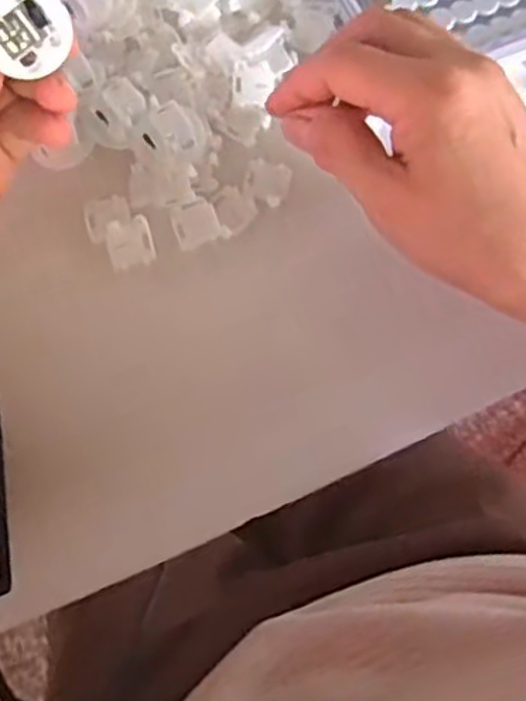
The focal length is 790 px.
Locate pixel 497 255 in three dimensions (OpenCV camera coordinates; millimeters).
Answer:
(78, -32, 270)

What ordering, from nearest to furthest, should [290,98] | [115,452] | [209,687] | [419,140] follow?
[419,140] < [290,98] < [115,452] < [209,687]

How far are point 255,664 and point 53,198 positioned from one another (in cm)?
23.7

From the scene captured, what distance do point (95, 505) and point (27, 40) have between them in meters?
0.183

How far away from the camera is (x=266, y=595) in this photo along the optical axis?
19.88 inches

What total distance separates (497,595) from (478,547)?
0.090 metres

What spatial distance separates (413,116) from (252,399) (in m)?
0.141

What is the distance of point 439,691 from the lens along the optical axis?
332mm

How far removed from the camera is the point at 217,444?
343mm

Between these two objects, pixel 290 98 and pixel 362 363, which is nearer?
pixel 290 98

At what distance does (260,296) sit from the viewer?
1.136 feet

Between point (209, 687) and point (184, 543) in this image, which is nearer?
point (184, 543)

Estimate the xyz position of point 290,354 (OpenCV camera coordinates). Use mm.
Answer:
(11, 1, 346)

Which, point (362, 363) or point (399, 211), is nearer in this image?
point (399, 211)

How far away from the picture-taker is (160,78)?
0.360m

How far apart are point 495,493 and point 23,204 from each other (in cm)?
32.6

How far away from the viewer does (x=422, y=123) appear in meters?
0.261

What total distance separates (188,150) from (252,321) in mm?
83

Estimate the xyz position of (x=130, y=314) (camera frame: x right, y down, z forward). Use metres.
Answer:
(-0.058, -0.016, 0.343)

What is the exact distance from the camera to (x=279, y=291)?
34.6 cm

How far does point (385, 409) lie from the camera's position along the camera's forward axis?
13.45 inches

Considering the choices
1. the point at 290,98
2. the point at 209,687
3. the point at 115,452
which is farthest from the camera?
the point at 209,687

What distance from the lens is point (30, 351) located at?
32.8 centimetres
